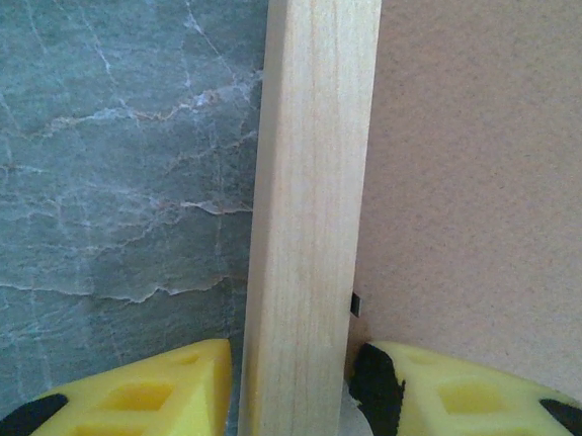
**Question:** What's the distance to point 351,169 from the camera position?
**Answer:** 8.7 cm

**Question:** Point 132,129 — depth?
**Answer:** 9.1 cm

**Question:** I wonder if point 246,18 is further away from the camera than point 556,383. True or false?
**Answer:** false

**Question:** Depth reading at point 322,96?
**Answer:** 8.3 cm

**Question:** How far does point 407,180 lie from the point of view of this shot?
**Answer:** 10.9 cm

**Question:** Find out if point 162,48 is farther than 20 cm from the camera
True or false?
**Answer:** false

